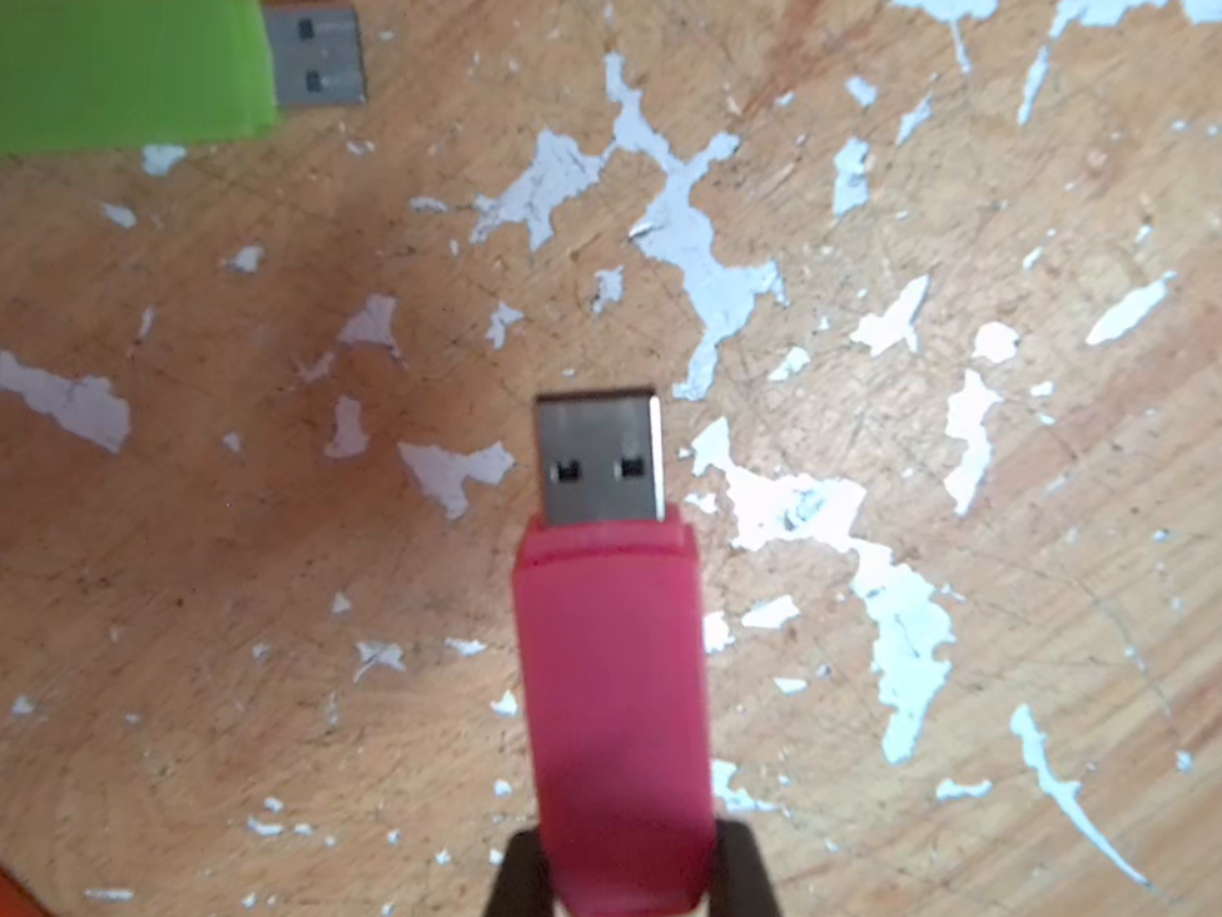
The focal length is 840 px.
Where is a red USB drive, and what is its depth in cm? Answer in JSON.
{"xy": [605, 581], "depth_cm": 8.0}
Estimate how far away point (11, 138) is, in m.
0.105
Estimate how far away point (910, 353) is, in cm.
13.5
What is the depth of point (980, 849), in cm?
16.0
